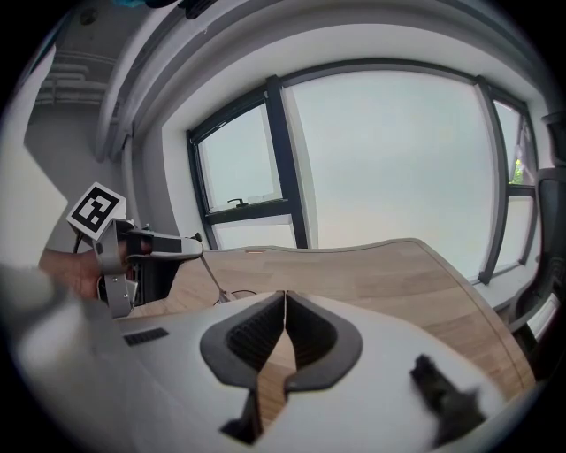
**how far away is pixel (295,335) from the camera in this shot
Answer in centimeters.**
8.8 centimeters

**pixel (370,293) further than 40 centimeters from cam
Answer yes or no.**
no

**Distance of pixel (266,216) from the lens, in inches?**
37.4 inches

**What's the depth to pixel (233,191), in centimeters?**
106.3 centimeters

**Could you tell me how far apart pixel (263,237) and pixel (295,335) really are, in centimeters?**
99.1 centimeters

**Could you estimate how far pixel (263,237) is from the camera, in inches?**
41.8 inches

